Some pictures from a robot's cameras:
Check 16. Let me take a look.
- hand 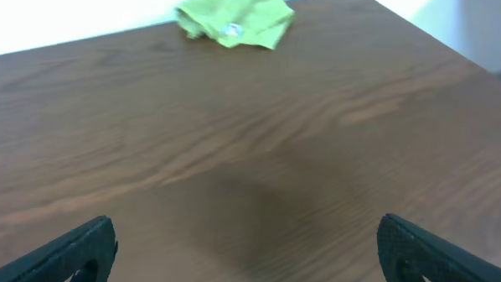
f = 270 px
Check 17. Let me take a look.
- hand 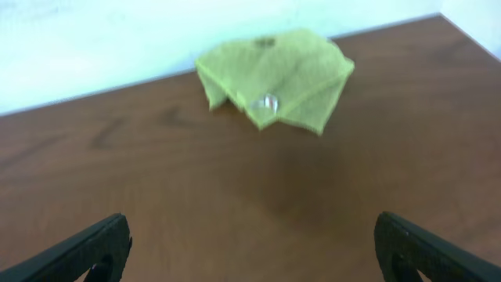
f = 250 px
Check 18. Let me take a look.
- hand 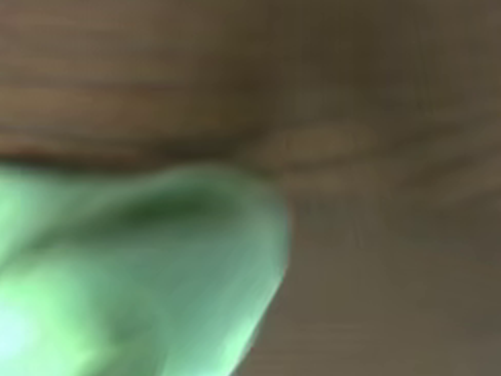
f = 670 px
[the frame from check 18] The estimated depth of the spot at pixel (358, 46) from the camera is 15.2 inches.
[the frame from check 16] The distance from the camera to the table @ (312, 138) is 13.0 inches.
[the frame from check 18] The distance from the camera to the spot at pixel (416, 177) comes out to 15.3 inches.
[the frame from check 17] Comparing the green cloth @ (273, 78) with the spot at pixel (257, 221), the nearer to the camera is the spot at pixel (257, 221).
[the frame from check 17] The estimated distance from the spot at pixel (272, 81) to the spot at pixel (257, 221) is 6.3 inches.
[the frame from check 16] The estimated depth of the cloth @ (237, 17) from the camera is 17.7 inches.
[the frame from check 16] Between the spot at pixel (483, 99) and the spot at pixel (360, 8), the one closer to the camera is the spot at pixel (483, 99).
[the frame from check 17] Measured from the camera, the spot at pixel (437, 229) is 9.3 inches away.
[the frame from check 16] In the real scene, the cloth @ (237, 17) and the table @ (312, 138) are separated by 10.0 inches, point to point.
